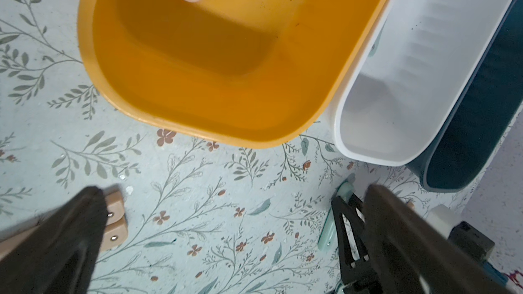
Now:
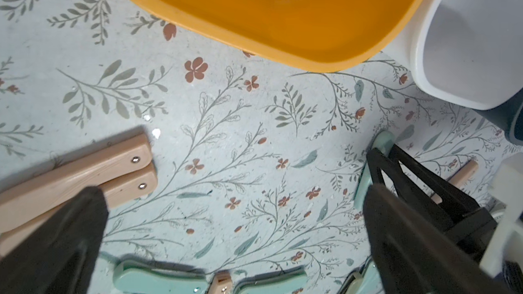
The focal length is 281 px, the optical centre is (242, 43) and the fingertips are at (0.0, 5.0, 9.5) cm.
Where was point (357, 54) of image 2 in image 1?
[291, 131]
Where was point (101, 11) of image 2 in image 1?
[92, 93]
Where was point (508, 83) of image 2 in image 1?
[416, 142]
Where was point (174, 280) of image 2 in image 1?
out of view
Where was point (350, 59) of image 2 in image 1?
[285, 136]
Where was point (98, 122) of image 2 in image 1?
[80, 183]
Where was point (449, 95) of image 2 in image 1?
[364, 157]
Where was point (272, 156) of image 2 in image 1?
[230, 206]
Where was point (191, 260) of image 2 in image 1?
out of view
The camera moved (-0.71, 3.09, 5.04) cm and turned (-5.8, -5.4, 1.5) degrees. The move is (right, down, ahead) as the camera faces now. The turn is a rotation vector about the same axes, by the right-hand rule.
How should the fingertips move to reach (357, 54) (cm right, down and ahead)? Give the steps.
Match in image 1: (291, 131)
Lens distortion: small, but non-square pixels can throw off triangulation
Depth by eye ≈ 13.9 cm
Right of the camera = (x - centre x) · depth / focal length = (357 - 242) · 13.9 / 281 = 5.7 cm
Down from the camera = (y - centre y) · depth / focal length = (54 - 43) · 13.9 / 281 = 0.5 cm
From the fingertips = (right, down, depth) - fingertips = (5.7, 0.5, 13.9) - (0.0, 5.0, 9.5) = (5.7, -4.5, 4.4) cm
Between the fingers? no
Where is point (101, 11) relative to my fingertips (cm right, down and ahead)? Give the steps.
Match in image 1: (92, 93)
Lens distortion: small, but non-square pixels can throw off triangulation
Depth by eye ≈ 15.0 cm
Right of the camera = (x - centre x) · depth / focal length = (101 - 242) · 15.0 / 281 = -7.5 cm
Down from the camera = (y - centre y) · depth / focal length = (11 - 43) · 15.0 / 281 = -1.7 cm
From the fingertips = (right, down, depth) - fingertips = (-7.5, -1.7, 15.0) - (0.0, 5.0, 9.5) = (-7.5, -6.7, 5.5) cm
Between the fingers? no
